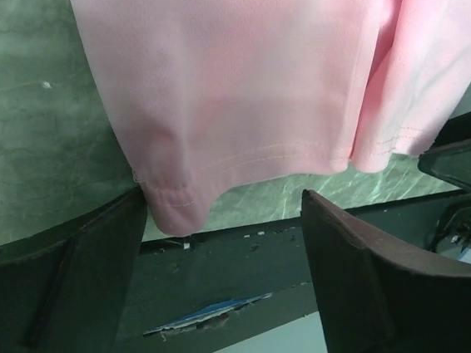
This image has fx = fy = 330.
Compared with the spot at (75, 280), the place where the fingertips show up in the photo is higher.
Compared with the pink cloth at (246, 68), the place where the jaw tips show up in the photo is lower.
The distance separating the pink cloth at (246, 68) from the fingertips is 6cm.
